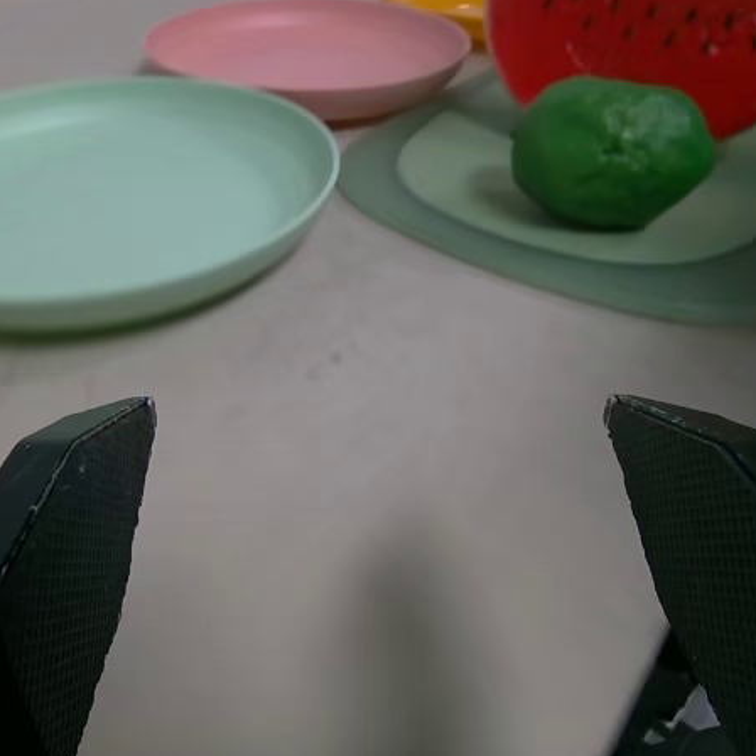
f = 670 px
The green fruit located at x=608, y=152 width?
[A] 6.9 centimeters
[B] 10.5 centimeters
[A] 6.9 centimeters
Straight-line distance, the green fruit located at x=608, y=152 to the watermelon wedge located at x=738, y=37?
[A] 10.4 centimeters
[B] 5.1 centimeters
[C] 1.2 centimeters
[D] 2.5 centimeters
[A] 10.4 centimeters
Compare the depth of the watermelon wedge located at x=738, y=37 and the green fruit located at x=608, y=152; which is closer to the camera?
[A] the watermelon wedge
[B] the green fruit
[B] the green fruit
